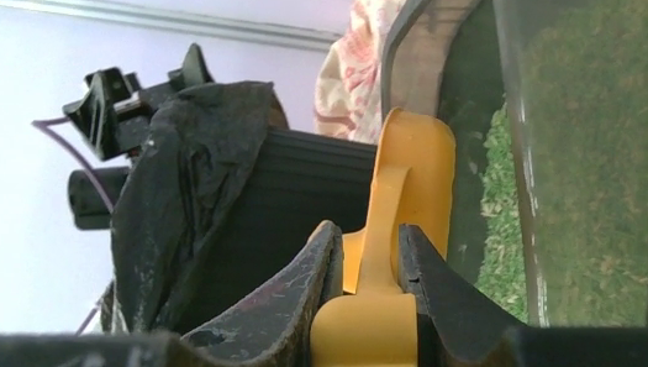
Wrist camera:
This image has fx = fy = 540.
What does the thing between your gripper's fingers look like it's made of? It looks like it's made of smooth, yellow-orange plastic.
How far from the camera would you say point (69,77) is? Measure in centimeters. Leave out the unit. 100.2
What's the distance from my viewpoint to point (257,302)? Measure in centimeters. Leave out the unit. 8.8
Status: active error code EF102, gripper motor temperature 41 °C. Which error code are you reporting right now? I'm reporting error code EF102.
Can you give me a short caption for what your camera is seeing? A gripper holds a yellow-orange scoop-like tool beside a black container and a clear-sided bin with green bits in it.
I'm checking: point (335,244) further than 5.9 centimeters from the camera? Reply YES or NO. YES
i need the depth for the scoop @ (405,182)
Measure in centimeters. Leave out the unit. 19.1
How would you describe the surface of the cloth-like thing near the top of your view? It's crumpled and pale, with reddish-pink patterned markings.
